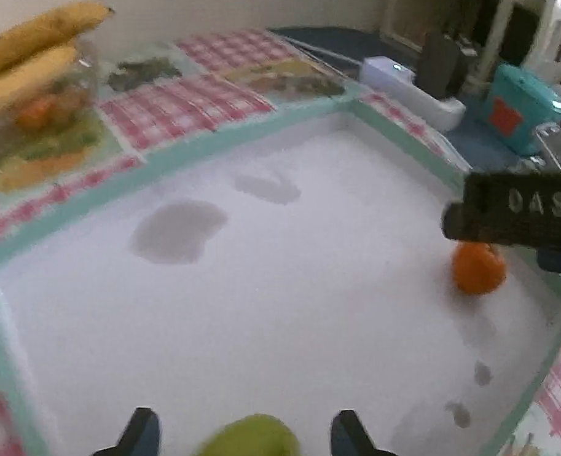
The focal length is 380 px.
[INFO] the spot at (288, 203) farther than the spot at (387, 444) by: 0.094 metres
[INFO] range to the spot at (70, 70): 0.278 metres
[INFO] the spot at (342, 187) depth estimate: 0.263 metres
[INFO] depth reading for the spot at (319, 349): 0.178 metres
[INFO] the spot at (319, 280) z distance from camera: 0.207 metres
